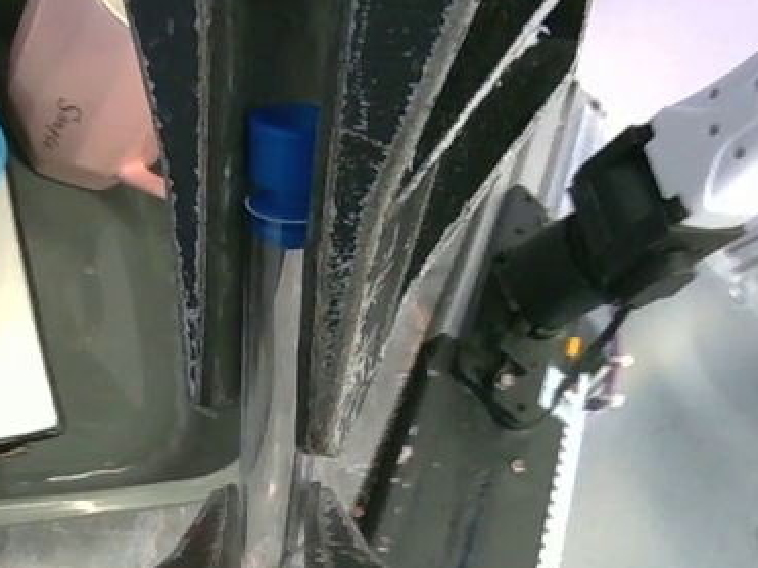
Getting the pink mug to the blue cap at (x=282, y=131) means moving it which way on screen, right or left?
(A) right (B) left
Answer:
A
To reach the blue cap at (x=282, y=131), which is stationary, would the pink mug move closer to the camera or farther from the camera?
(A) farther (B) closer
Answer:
B
